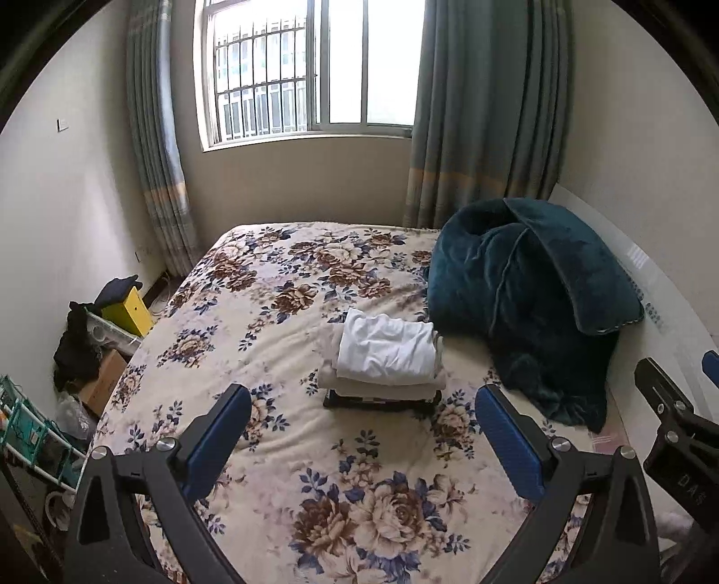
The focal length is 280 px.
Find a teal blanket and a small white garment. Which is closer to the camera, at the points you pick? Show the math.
Teal blanket: at (520, 276), depth: about 70.3 cm
Small white garment: at (383, 349), depth: about 56.7 cm
Comparison: 56.7 < 70.3
Answer: small white garment
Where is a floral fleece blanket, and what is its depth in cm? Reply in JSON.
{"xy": [320, 495], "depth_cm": 47.6}
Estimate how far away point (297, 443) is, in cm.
56.0
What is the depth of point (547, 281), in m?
0.67
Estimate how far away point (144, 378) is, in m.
0.60
